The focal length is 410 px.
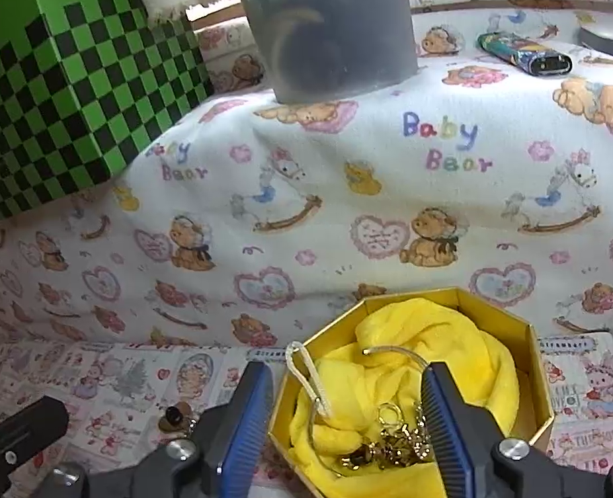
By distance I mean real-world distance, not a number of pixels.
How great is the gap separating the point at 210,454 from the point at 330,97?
0.153 m

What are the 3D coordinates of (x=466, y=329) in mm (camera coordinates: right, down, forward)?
(78, 39, 185)

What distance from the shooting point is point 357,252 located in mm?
205

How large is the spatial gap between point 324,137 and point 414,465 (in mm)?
141

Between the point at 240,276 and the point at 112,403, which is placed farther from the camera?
the point at 112,403

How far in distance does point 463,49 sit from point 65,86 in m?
0.223

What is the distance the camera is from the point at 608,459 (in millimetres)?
130

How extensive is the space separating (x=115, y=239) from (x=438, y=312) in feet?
0.648

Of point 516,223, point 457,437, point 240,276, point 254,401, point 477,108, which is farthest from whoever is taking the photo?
point 240,276

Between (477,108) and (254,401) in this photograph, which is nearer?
(254,401)

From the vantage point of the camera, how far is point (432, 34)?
220mm

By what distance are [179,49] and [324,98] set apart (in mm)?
131

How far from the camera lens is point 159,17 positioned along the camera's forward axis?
0.629 feet

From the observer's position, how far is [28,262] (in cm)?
27.6

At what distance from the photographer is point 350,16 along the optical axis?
0.509 feet

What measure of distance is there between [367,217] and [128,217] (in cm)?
13.7

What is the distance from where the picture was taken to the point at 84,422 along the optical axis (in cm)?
24.2

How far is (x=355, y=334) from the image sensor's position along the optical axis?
0.217 metres

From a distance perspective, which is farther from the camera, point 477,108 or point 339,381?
point 339,381

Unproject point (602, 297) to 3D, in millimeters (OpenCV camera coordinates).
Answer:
(164, 26, 181)

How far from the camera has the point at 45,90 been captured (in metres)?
0.156

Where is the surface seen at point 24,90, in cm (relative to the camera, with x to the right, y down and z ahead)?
(-14.5, -8.1, 15.8)

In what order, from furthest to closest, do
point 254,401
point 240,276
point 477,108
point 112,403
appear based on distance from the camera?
point 112,403 → point 240,276 → point 477,108 → point 254,401
